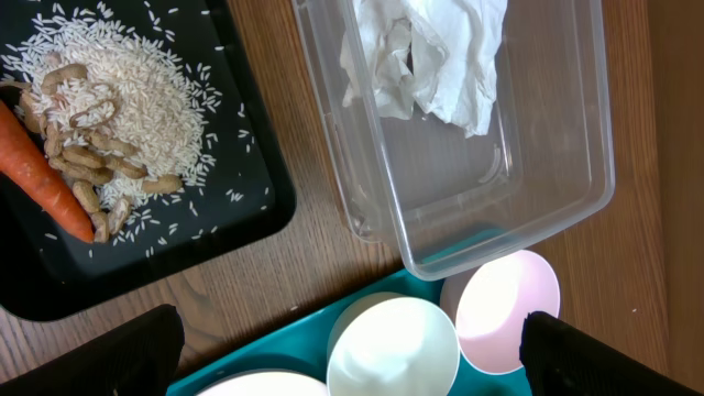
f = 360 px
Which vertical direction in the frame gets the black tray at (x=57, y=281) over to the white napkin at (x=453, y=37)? Up.
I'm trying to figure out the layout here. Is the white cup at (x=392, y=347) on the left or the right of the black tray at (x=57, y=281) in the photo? Right.
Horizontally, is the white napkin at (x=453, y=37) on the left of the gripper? No.
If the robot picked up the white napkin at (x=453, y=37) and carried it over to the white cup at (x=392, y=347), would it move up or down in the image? Down.
